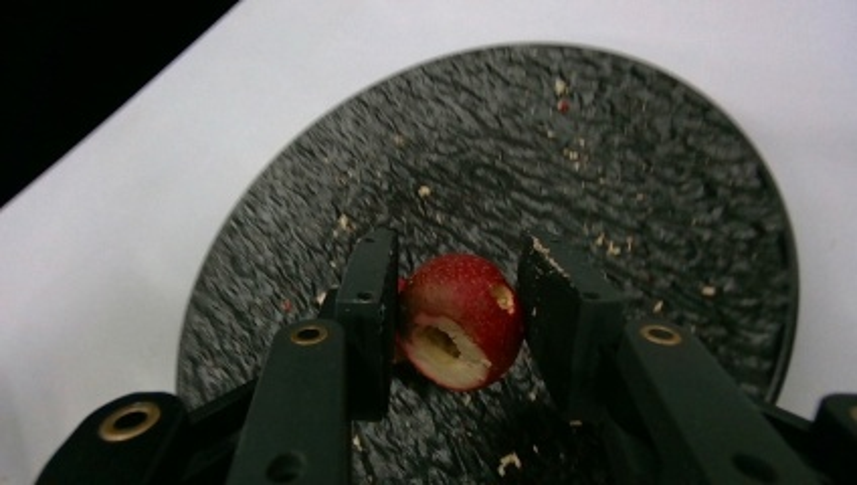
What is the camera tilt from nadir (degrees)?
41
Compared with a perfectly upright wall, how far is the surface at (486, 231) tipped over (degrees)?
88
